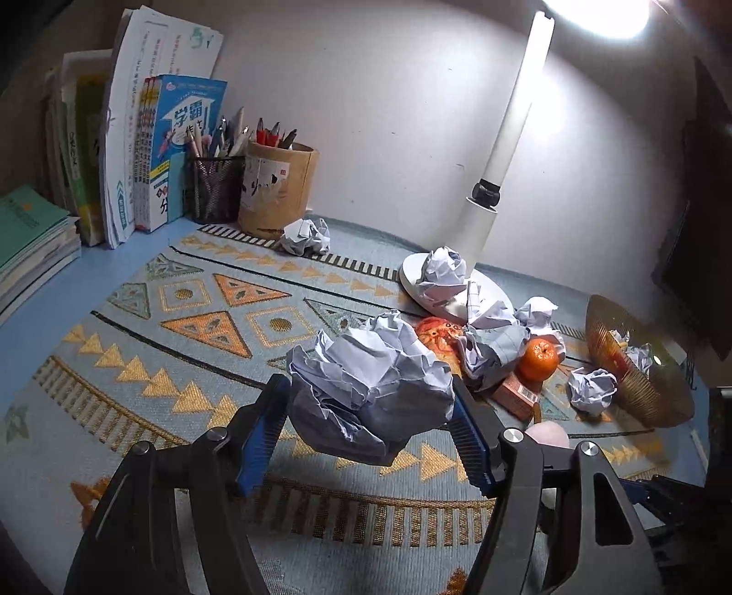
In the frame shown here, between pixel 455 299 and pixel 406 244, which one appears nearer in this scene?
pixel 455 299

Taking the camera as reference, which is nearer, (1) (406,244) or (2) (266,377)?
(2) (266,377)

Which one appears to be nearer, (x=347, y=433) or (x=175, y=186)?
(x=347, y=433)

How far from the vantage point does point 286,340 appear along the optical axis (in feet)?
0.71

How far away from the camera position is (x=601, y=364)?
25.6cm

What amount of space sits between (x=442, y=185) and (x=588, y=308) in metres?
0.28

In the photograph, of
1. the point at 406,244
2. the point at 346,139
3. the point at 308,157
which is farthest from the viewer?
the point at 406,244

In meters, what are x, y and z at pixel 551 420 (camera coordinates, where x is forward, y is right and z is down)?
(0.209, 0.181, 0.110)

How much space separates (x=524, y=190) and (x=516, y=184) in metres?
0.02

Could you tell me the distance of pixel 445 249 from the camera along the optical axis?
0.28m

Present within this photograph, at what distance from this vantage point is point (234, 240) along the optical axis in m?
0.32

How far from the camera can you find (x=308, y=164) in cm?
30.8

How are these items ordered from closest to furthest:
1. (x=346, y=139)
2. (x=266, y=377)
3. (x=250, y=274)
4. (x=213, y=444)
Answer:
(x=213, y=444) < (x=266, y=377) < (x=250, y=274) < (x=346, y=139)

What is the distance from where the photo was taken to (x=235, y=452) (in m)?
0.07

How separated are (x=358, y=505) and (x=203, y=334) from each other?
0.541 feet

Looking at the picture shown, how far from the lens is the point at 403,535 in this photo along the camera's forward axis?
11.5 centimetres

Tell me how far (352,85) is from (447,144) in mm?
159

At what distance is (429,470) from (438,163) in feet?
1.22

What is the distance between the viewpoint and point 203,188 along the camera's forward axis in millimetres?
324

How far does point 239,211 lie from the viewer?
341mm

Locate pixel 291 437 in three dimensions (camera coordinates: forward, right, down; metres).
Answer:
(0.152, -0.043, 0.079)

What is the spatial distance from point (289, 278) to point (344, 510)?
0.735ft

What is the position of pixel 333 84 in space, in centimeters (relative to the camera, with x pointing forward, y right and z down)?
(30.4, -4.1, -30.9)
